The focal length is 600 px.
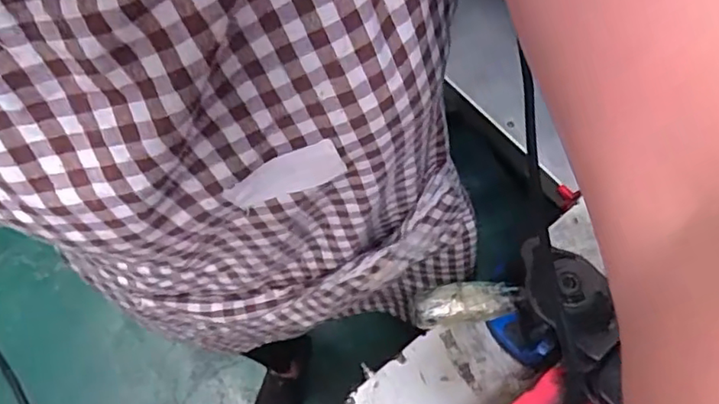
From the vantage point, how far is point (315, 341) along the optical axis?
1400 millimetres

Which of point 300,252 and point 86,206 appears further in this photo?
point 300,252

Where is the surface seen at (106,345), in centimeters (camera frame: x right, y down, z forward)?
(-60.1, 34.1, 145.0)

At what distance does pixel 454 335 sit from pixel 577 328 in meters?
0.110

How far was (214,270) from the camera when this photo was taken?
0.405m

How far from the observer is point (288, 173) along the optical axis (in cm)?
30.0

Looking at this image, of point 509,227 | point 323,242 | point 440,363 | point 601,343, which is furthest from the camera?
point 509,227

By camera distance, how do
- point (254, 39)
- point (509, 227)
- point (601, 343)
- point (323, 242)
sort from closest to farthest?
point (254, 39) < point (323, 242) < point (601, 343) < point (509, 227)

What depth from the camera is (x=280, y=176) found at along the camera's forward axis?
301 millimetres

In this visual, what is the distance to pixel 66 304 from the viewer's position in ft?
4.810

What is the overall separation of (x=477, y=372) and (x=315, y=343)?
0.911 metres

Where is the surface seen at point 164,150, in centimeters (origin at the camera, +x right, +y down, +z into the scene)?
(-7.8, -2.1, 24.4)

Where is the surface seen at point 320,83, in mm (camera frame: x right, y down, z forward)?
(-17, -51, 261)

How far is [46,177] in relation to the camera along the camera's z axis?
0.828 ft

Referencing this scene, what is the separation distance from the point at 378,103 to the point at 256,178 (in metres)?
0.071

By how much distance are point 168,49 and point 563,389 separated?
0.402m

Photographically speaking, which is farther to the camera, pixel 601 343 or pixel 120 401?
pixel 120 401

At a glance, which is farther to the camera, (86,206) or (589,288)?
(589,288)

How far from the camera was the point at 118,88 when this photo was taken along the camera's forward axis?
232 mm

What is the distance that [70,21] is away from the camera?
214 millimetres

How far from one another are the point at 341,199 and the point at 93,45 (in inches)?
6.54

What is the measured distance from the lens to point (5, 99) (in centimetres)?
23.1

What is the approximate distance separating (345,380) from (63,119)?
1.189m
